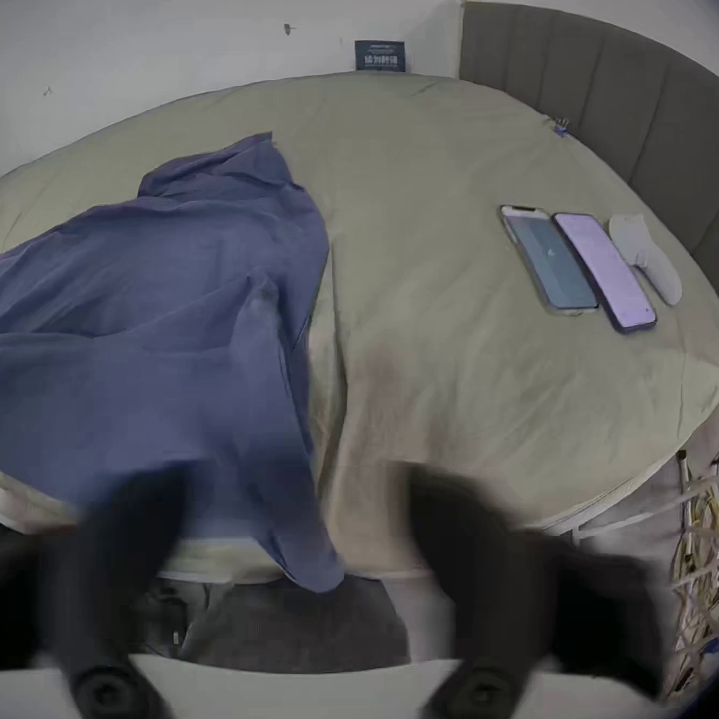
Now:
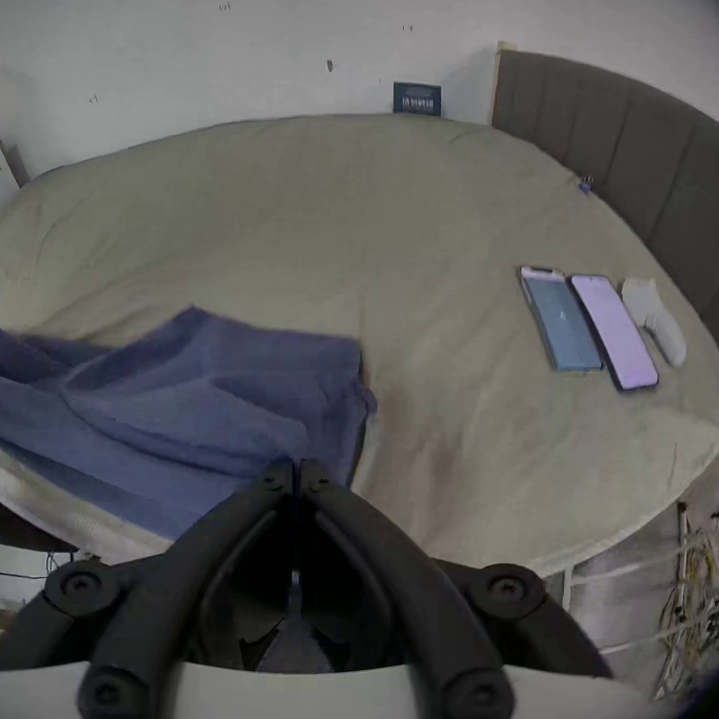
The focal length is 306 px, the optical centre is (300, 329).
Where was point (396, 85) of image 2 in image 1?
[358, 43]
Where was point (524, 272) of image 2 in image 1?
[506, 211]
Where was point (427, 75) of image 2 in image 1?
[389, 31]
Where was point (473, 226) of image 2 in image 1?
[447, 169]
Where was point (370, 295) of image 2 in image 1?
[342, 244]
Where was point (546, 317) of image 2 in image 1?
[534, 256]
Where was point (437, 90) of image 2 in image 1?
[400, 45]
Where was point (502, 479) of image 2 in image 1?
[506, 430]
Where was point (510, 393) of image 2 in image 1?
[505, 336]
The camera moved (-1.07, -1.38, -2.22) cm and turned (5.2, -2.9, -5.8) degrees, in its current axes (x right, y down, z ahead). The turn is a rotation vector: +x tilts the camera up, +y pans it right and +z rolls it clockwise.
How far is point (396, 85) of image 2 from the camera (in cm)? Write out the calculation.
Same point in image 1: (358, 43)
Lens distortion: too large to triangulate
Depth by eye ≈ 82.2 cm
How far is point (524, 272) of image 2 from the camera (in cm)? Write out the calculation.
Same point in image 1: (506, 211)
Lens distortion: too large to triangulate
Depth by eye ≈ 29.0 cm
